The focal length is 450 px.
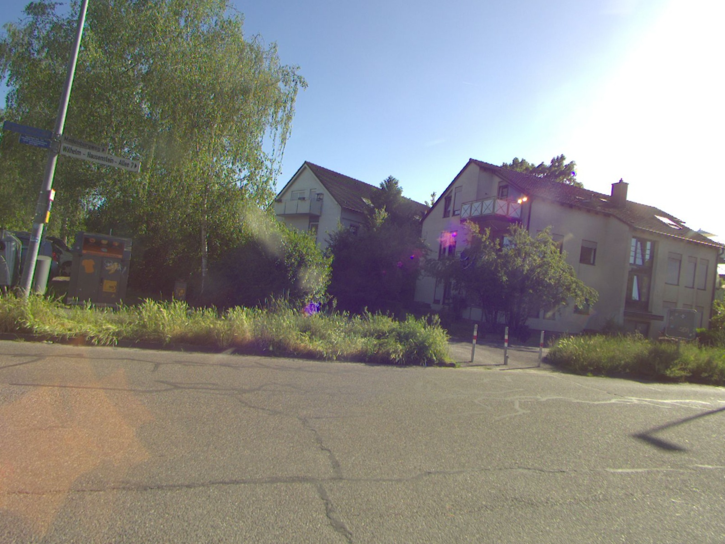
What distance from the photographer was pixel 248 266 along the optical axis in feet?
44.2

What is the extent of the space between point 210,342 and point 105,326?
200 cm

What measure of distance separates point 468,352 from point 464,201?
16.5 metres

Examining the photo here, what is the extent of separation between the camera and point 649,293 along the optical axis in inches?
1020

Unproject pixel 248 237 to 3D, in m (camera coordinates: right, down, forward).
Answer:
(-3.54, -1.03, 13.92)

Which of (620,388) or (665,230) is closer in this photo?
(620,388)

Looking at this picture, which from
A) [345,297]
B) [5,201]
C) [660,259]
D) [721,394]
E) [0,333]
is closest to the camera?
[0,333]

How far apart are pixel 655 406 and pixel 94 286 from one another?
12.5 meters

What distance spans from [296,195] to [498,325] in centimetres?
2380

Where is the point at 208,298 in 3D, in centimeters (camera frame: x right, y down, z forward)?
(-469, 76, 1358)

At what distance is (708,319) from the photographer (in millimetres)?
27468

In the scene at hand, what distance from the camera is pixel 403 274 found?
19.5 metres

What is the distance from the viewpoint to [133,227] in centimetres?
1656

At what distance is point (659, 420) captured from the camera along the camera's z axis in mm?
6995

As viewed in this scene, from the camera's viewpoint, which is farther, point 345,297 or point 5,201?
point 5,201

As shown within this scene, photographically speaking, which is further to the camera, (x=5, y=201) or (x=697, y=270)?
(x=5, y=201)

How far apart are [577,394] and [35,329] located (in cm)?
998

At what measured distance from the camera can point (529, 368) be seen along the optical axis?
469 inches

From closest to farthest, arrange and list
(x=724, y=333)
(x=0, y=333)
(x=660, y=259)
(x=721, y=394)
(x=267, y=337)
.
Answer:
1. (x=0, y=333)
2. (x=267, y=337)
3. (x=721, y=394)
4. (x=660, y=259)
5. (x=724, y=333)

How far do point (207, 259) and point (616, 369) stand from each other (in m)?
12.6

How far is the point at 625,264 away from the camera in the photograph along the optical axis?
81.3ft

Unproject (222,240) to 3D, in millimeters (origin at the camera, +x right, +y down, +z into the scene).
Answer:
(-4799, -1034, 15320)

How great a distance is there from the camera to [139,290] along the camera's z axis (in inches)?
641
